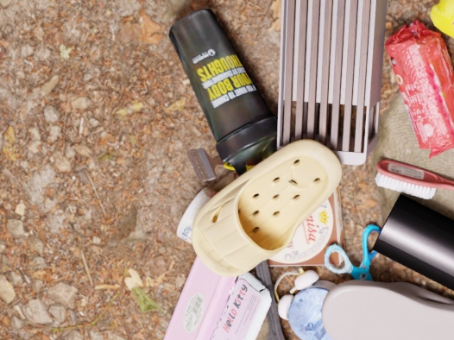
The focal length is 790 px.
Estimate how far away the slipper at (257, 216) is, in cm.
101.9
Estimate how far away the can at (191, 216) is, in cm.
113.9
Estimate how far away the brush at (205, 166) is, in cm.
108.2
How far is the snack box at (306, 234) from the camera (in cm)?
113.1
